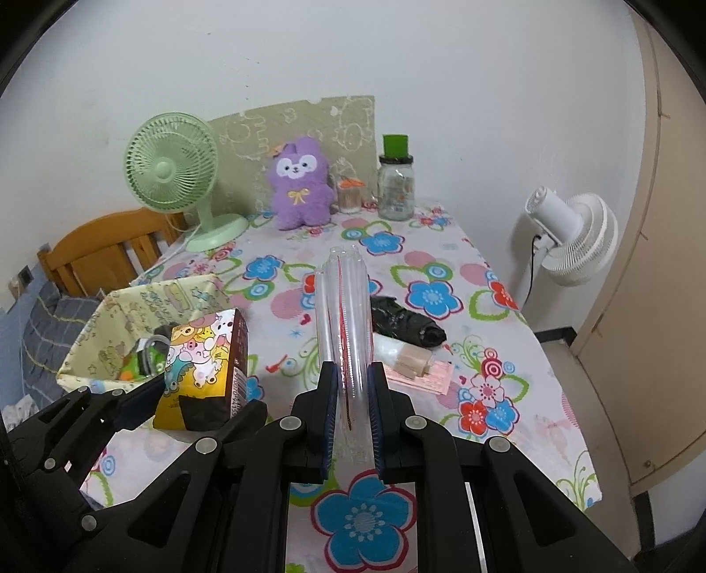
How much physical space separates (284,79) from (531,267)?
0.81 m

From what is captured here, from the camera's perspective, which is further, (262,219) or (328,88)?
(262,219)

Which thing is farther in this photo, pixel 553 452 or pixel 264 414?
pixel 553 452

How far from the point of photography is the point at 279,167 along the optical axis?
1.772 feet

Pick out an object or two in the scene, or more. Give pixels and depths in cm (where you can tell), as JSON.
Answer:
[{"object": "white fan", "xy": [568, 238], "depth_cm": 53.1}, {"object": "glass jar", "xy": [394, 185]}, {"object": "clear zip bag", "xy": [344, 308]}, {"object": "purple plush", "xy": [302, 185], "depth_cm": 53.4}, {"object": "wooden chair", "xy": [101, 251]}, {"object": "black crumpled bag", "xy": [406, 321], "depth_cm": 29.3}]

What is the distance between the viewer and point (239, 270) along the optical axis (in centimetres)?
46.4

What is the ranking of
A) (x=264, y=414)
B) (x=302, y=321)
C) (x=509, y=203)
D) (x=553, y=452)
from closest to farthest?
(x=264, y=414) → (x=553, y=452) → (x=302, y=321) → (x=509, y=203)

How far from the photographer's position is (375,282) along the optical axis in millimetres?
404

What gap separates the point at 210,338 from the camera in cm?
13.5

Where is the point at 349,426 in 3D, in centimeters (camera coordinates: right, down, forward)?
(-0.1, 6.0, 12.1)

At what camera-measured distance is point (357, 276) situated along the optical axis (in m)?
0.13

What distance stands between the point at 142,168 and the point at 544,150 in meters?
1.01

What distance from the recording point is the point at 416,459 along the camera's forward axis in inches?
2.62

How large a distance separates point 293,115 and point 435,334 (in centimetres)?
59.1

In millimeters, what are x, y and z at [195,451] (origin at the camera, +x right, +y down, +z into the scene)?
(-45, 43, 60)

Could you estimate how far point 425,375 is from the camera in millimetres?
264

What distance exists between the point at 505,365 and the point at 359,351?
23.6 centimetres

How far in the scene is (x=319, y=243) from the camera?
1.692 feet
